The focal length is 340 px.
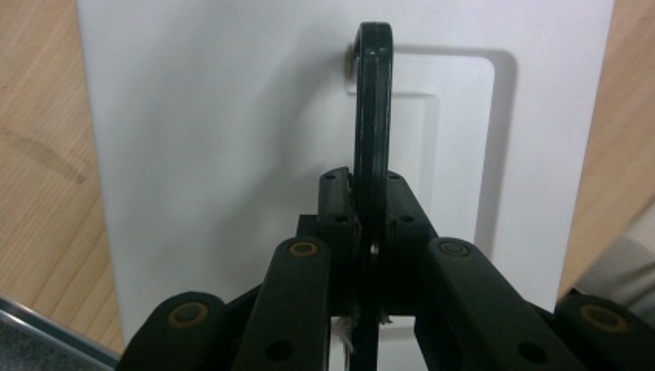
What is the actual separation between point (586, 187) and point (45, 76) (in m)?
0.287

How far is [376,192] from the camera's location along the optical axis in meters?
0.079

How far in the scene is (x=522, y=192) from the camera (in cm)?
16.3

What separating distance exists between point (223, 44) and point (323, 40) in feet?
0.126

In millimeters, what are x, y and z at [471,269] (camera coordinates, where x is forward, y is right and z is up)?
(64, 28, -16)

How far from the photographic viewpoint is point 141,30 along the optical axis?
0.124 m

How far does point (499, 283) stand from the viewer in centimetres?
6.1

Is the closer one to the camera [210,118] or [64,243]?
[210,118]

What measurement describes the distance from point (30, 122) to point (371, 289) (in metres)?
0.183

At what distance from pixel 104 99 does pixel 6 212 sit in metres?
0.091

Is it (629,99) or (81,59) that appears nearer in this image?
(81,59)

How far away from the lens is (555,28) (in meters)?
0.140

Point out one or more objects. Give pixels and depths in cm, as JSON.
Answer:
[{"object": "handle", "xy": [373, 116], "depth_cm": 7.5}, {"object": "lid", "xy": [215, 116], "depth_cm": 13.7}]

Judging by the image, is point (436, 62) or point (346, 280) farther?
point (436, 62)

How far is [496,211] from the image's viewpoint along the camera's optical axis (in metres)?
0.165

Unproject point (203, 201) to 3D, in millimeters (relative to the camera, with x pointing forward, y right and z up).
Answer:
(147, -55, -7)

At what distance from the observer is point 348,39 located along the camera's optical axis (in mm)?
129

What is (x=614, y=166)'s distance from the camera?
0.614 ft
